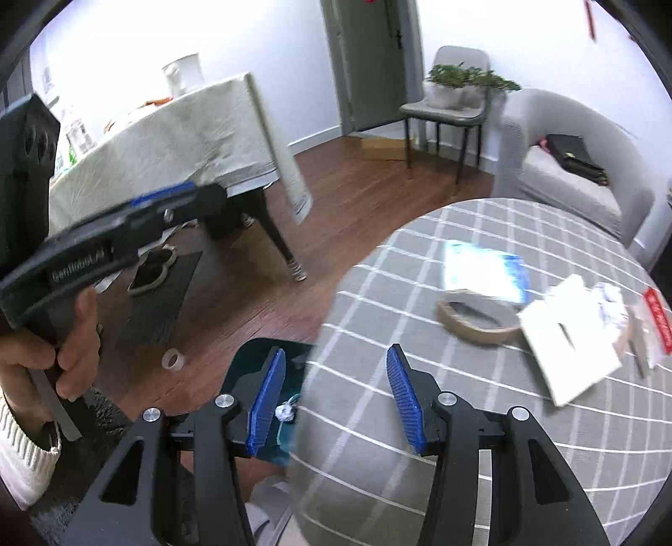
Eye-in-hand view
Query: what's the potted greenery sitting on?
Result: a grey chair
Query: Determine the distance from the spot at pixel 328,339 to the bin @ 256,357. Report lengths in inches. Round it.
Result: Looks like 15in.
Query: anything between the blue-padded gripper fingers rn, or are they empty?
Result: empty, not holding anything
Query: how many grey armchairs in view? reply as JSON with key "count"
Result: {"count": 1}
